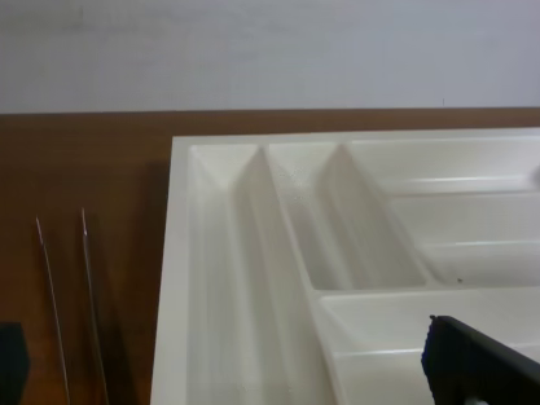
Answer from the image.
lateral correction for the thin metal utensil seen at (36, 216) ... left
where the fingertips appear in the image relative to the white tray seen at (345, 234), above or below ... below
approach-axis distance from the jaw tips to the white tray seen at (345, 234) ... 24.7 cm
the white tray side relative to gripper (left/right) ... right
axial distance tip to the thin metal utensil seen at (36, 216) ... 27.6 cm
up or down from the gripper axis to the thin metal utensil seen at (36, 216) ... down
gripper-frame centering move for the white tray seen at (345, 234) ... right 10.2 cm, then down 12.5 cm
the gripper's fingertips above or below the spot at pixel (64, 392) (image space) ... above
